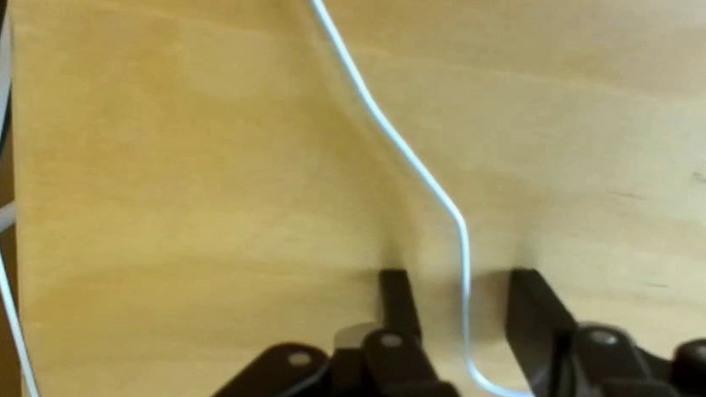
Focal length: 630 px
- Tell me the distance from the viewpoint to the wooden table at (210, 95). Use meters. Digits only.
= 0.153
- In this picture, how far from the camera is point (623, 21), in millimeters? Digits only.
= 150
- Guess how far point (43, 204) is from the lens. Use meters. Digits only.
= 0.161
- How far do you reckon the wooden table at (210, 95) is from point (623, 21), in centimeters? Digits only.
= 9.9
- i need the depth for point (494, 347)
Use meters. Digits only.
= 0.176
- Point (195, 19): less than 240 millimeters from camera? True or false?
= True
